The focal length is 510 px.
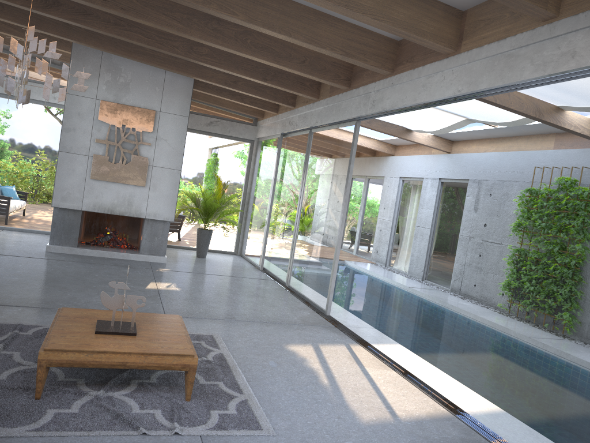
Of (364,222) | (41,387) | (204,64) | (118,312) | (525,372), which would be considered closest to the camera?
(41,387)

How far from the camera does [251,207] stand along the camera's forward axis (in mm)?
11540

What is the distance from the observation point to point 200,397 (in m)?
3.80

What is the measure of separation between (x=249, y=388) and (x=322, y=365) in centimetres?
109

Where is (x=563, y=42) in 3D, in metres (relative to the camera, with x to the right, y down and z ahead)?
(1.89, -1.25, 3.59)

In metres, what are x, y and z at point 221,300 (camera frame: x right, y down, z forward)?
(-1.01, 1.09, 7.05)

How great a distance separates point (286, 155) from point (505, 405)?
246 inches

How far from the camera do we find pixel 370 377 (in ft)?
15.9

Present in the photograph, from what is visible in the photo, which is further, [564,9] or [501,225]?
[501,225]

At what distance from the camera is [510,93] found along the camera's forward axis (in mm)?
7265

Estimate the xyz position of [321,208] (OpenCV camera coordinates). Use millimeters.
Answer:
(410, -198, 7811)

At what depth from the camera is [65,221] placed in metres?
8.84

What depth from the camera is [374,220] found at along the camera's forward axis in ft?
49.2

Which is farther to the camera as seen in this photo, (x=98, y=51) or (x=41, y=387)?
(x=98, y=51)

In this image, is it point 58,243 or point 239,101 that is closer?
point 58,243

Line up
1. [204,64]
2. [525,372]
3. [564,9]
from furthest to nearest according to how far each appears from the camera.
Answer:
[204,64] > [525,372] > [564,9]

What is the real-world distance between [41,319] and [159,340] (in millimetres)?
1896

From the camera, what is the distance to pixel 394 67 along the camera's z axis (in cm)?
585

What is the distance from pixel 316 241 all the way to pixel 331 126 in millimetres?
1783

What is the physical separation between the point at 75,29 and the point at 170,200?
3127 millimetres

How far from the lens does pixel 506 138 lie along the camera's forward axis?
1029 centimetres

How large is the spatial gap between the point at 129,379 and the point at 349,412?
5.61ft

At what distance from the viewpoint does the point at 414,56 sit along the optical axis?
545 centimetres
